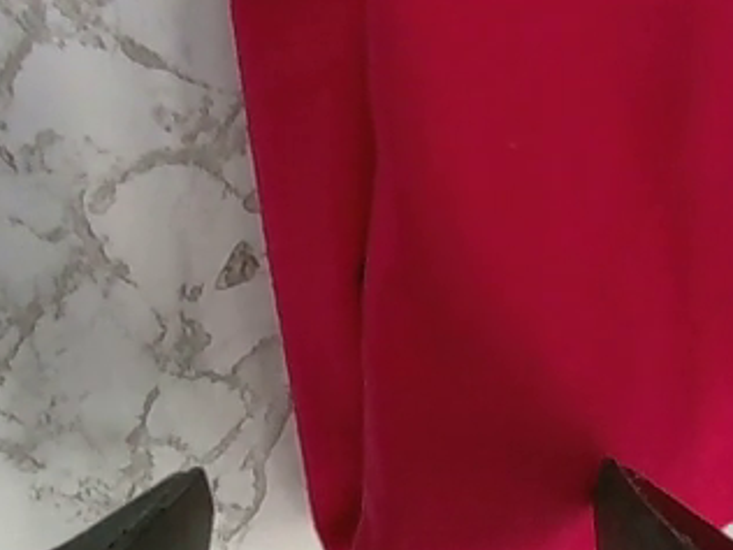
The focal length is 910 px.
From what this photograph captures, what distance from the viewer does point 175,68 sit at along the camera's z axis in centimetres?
14.7

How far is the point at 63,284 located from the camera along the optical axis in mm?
151

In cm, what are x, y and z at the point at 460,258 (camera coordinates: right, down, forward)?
(1.4, -0.2, 13.5)

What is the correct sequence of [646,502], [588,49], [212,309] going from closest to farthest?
[646,502]
[588,49]
[212,309]

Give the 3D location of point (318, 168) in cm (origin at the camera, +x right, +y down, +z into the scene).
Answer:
(-0.7, -1.6, 14.1)

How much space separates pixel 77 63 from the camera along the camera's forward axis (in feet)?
0.469

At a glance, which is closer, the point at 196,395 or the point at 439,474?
the point at 439,474

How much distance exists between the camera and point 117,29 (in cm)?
14.3

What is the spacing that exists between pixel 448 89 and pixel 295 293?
4.0cm

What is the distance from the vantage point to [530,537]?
0.149 m

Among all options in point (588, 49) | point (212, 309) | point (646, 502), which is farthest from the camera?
point (212, 309)

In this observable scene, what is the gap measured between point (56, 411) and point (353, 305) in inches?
2.18

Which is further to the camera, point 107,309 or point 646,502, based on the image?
point 107,309

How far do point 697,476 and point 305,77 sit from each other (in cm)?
9.6

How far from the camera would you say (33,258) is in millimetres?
149

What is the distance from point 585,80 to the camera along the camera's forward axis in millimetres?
138

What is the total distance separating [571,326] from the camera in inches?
5.60

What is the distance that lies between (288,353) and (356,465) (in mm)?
22

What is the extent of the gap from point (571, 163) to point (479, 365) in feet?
0.110

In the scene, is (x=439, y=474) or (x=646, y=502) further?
(x=439, y=474)

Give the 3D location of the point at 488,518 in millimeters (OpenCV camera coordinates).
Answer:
(20, 40, 146)

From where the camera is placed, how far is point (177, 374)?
16.0cm

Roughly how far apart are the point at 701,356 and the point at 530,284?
0.128ft
